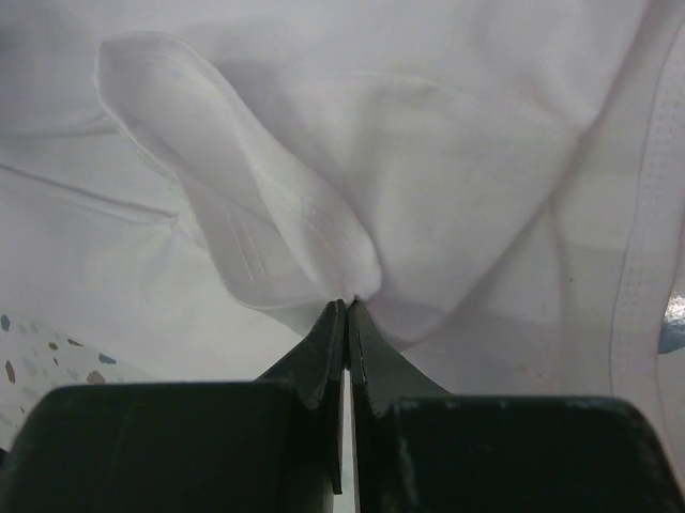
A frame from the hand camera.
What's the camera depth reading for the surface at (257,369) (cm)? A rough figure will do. 22
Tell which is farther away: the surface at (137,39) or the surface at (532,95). surface at (137,39)
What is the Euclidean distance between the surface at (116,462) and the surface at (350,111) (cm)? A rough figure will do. 16
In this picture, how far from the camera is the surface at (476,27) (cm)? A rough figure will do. 14
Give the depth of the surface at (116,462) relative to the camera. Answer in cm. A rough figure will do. 3
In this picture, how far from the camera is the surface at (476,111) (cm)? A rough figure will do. 15
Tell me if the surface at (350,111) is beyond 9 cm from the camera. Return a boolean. true
